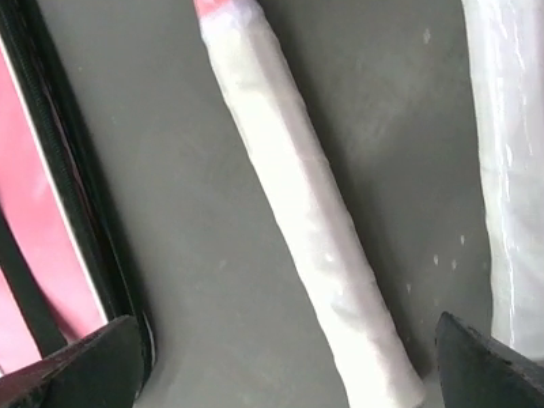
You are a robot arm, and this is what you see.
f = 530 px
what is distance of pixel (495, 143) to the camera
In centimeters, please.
Approx. 16.3 centimeters
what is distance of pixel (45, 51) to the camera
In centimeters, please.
Approx. 25.7 centimeters
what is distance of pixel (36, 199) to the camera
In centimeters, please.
Approx. 26.0 centimeters
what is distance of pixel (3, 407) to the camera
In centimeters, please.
Approx. 8.3 centimeters
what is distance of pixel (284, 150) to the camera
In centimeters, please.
Approx. 19.2 centimeters
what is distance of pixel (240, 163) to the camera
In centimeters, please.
Approx. 22.6 centimeters
